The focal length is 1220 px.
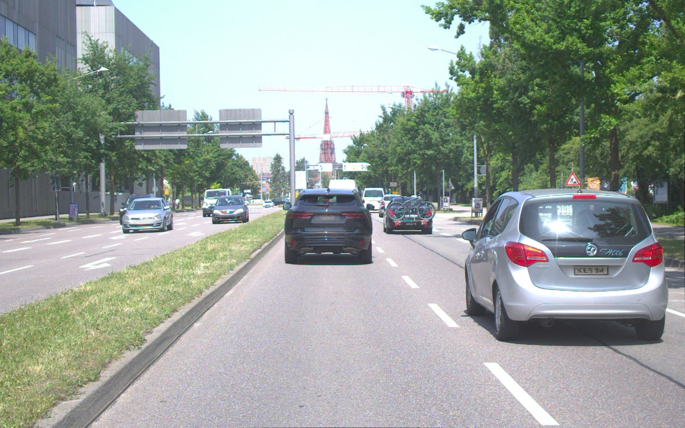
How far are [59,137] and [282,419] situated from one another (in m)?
63.4

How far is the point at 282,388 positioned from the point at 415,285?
1093 cm

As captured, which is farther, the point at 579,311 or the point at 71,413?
the point at 579,311

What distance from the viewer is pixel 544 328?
11740mm

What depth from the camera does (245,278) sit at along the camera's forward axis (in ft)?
68.0

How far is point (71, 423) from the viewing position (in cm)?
729

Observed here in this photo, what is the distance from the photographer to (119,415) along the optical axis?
8427 millimetres

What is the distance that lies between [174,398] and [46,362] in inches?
40.3

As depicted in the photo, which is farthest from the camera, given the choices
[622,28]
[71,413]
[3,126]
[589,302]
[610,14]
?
[3,126]

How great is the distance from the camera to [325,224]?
1006 inches

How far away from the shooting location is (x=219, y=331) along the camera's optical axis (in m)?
13.5

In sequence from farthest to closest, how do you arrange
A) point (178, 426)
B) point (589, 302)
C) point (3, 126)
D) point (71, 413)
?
point (3, 126) → point (589, 302) → point (178, 426) → point (71, 413)

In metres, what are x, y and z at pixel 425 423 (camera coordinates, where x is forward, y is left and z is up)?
(8.26, -0.57, -1.44)

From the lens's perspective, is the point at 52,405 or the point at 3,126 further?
the point at 3,126

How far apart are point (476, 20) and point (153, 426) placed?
3233cm

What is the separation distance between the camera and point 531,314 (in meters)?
11.8

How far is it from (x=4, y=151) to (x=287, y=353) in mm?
56366

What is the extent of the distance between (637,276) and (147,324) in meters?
4.78

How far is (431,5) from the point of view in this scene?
40023 mm

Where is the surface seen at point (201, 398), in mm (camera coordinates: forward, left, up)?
(9090, 1033, -1395)

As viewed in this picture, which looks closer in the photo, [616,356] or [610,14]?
[616,356]

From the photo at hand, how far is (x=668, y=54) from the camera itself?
1225 inches

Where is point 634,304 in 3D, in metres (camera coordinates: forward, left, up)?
(11.56, -2.78, -0.89)
